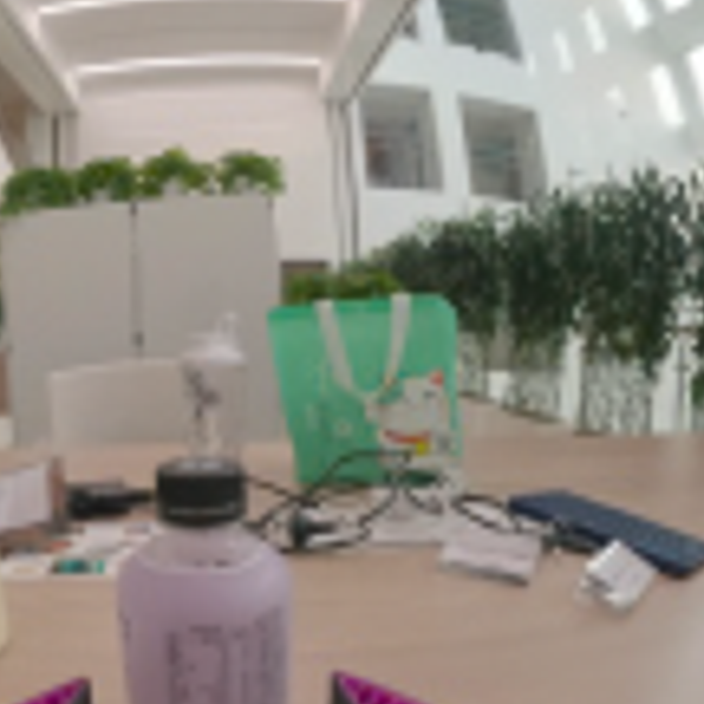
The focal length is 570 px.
Is it the case that the green tote bag at pixel (361, 374) is closer to the camera than the white box at pixel (127, 413)? Answer yes or no.
Answer:
yes
Relative to the point at (661, 329), how far back does the point at (511, 374) sit? A rough figure will do. Write numbers in words.
Answer:
one hundred fifty centimetres
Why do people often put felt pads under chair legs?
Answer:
To avoid scratching the floor
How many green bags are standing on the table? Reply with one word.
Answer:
One
the point at (16, 316) further from lens than the point at (166, 420)
Answer yes or no.
Answer:
yes
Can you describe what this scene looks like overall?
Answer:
A wooden table in a bright indoor space holds a lilac bottle, a clear bottle, a green bag, black cables and a few small items. Behind it are pale partitions topped with plants, hanging greenery and a tall white wall with window openings.
between the light wooden table at pixel (524, 655) and the point at pixel (211, 355) which is further from camera
Answer:
the point at pixel (211, 355)
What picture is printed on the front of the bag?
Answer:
A white cat-like figure
